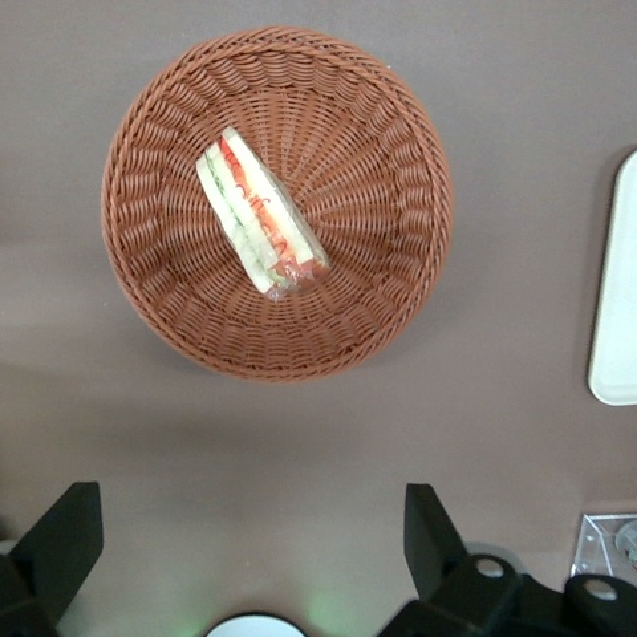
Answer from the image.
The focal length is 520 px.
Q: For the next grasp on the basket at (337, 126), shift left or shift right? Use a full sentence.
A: Aligning the TCP with the basket at (337, 126) requires a shift to the right.
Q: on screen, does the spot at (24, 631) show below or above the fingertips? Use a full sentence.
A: The spot at (24, 631) appears below the fingertips in the photo.
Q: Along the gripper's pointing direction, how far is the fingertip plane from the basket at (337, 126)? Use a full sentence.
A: Only counting the approach direction, the basket at (337, 126) is forward of the fingertip plane by 312 mm.
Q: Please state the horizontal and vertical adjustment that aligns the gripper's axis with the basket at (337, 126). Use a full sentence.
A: In the gripper frame, pointing the fingers straight at the basket at (337, 126) calls for a shift of 50 mm right and 174 mm up.
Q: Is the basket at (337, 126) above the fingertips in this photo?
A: Yes.
